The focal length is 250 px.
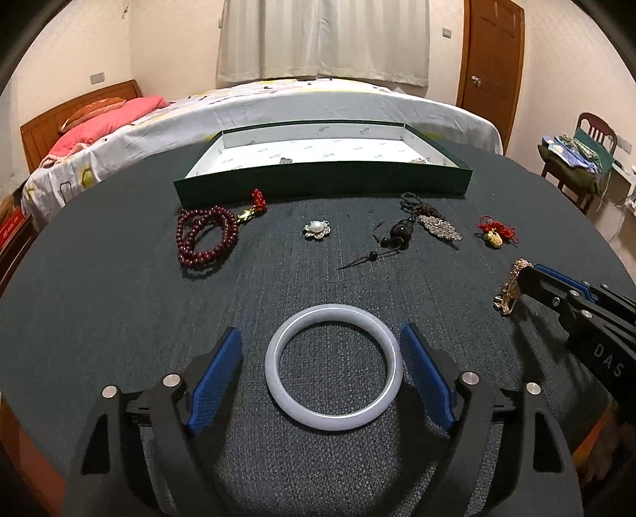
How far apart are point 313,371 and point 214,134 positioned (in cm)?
62.6

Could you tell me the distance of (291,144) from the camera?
0.355 metres

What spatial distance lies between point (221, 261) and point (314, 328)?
0.089 m

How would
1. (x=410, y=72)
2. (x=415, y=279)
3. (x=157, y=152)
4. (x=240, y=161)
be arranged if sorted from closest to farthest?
(x=415, y=279)
(x=240, y=161)
(x=157, y=152)
(x=410, y=72)

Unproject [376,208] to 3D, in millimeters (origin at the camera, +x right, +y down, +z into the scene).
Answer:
(52, -54, 220)

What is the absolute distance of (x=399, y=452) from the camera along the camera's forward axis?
8.3cm

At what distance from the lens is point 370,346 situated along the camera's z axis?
12.5 cm

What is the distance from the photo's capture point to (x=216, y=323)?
0.134 m

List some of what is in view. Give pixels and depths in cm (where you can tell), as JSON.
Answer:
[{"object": "white bangle", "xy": [333, 409]}, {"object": "pearl brooch", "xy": [317, 229], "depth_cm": 18.8}, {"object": "door", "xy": [491, 59]}, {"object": "dark pendant", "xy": [398, 235], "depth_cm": 17.6}, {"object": "bed", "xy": [278, 102], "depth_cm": 49.9}]

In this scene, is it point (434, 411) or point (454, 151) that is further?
point (454, 151)

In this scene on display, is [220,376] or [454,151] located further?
[454,151]

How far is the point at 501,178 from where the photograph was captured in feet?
1.054

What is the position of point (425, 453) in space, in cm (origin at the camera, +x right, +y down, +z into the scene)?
(4.9, 8.7, 8.0)

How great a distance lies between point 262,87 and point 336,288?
126.7cm

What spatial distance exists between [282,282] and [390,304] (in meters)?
0.070

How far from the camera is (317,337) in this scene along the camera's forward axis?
129 mm

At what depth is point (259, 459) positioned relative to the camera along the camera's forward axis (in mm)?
81

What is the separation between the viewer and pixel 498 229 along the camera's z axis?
18.8cm
